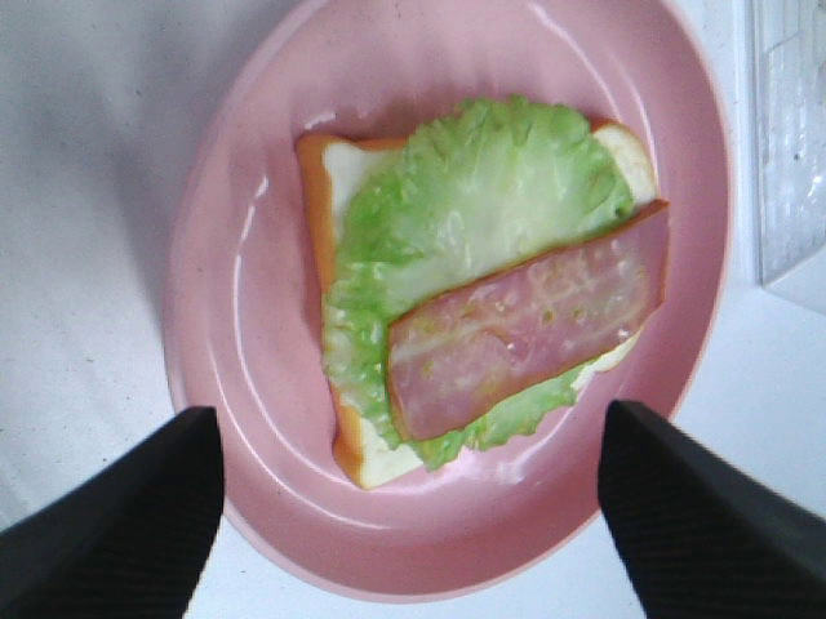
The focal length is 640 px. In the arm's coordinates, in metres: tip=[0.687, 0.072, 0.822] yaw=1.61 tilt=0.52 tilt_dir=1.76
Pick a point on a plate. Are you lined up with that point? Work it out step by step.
Plate: at (244, 324)
Where the gripper would land: (264, 313)
Error right in the image ≈ -0.006 m
Error up in the image ≈ -0.002 m
Image right, in the arm's axes = (cos(yaw), sin(yaw)) = (cos(1.61), sin(1.61)) = (-0.039, 0.999)
Image up, in the arm's axes = (-sin(yaw), cos(yaw)) = (-0.999, -0.039)
Move = error right * image right + error up * image up = -0.006 * (-0.039, 0.999) + (-0.002) * (-0.999, -0.039) = (0.002, -0.006) m
New position = tip + move = (0.687, 0.072) + (0.002, -0.006) = (0.689, 0.066) m
Length of the move = sqrt(0.002^2 + (-0.006)^2) = 0.006 m
Lined up (within 0.02 m)? 0.006 < 0.02, so yes
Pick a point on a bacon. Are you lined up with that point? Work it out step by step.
Bacon: at (522, 324)
Where the gripper would land: (264, 313)
Error right in the image ≈ 0.074 m
Error up in the image ≈ -0.005 m
Image right, in the arm's axes = (cos(yaw), sin(yaw)) = (cos(1.61), sin(1.61)) = (-0.039, 0.999)
Image up, in the arm's axes = (-sin(yaw), cos(yaw)) = (-0.999, -0.039)
Move = error right * image right + error up * image up = 0.074 * (-0.039, 0.999) + (-0.005) * (-0.999, -0.039) = (0.002, 0.074) m
New position = tip + move = (0.687, 0.072) + (0.002, 0.074) = (0.689, 0.146) m
Length of the move = sqrt(0.002^2 + 0.074^2) = 0.074 m
Lined up (within 0.02 m)? 0.074 >= 0.02, so no
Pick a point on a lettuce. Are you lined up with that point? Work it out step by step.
Lettuce: at (476, 194)
Where the gripper would land: (264, 313)
Error right in the image ≈ 0.056 m
Error up in the image ≈ 0.037 m
Image right, in the arm's axes = (cos(yaw), sin(yaw)) = (cos(1.61), sin(1.61)) = (-0.039, 0.999)
Image up, in the arm's axes = (-sin(yaw), cos(yaw)) = (-0.999, -0.039)
Move = error right * image right + error up * image up = 0.056 * (-0.039, 0.999) + 0.037 * (-0.999, -0.039) = (-0.039, 0.055) m
New position = tip + move = (0.687, 0.072) + (-0.039, 0.055) = (0.648, 0.127) m
Length of the move = sqrt((-0.039)^2 + 0.055^2) = 0.067 m
Lined up (within 0.02 m)? 0.067 >= 0.02, so no
